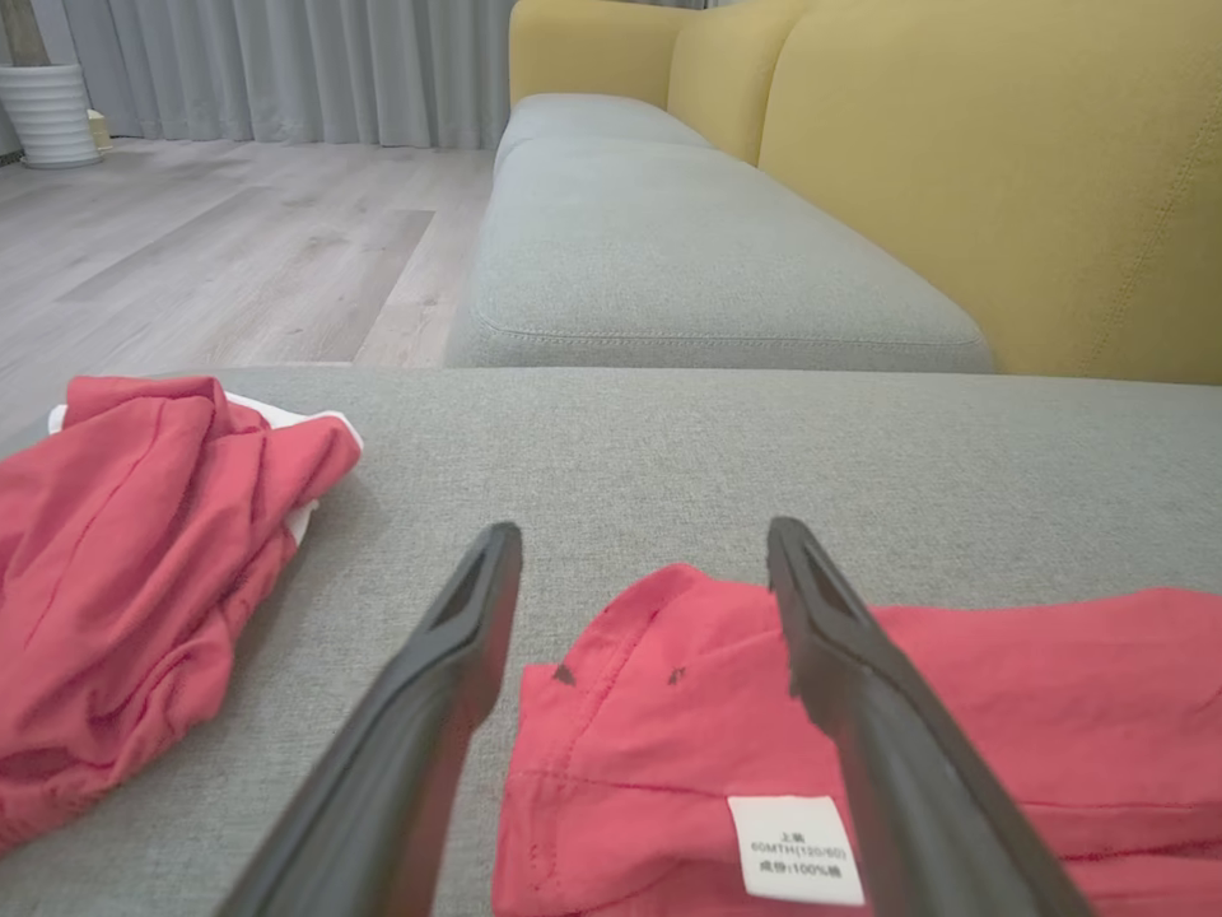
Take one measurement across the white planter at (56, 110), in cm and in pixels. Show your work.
Real size ≈ 28.2 cm
Endpoints: (11, 120), (85, 104)
Apparent size = √((85 − 11)² + (120 − 104)²) = 76 px
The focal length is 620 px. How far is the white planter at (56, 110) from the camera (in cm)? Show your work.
Distance from the camera = focal length × real size ÷ apparent size = 620 × 28.2 ÷ 76 = 230.1 cm
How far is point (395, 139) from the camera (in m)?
3.257
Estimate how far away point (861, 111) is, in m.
0.997
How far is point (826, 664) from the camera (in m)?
0.079
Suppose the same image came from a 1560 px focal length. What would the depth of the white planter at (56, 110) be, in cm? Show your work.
Distance from the camera = focal length × real size ÷ apparent size = 1560 × 28.2 ÷ 76 = 578.8 cm
